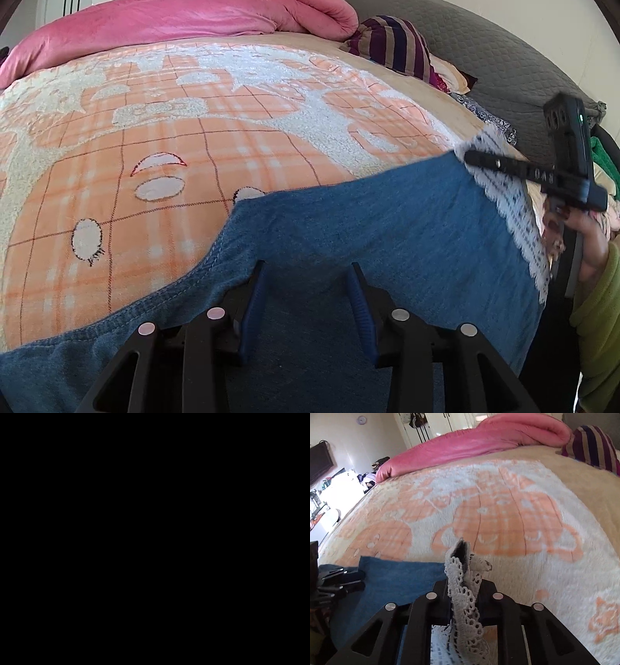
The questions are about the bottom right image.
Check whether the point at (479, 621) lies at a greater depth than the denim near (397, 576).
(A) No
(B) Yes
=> (A) No
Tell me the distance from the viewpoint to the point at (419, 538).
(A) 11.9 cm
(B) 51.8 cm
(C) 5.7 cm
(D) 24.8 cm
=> (D) 24.8 cm
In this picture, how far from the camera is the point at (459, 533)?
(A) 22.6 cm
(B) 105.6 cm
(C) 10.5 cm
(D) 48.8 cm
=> (A) 22.6 cm
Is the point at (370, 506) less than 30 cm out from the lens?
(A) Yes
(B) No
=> (B) No
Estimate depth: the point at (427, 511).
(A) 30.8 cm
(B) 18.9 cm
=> (A) 30.8 cm
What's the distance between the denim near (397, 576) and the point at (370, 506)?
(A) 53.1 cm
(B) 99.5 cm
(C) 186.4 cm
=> (A) 53.1 cm
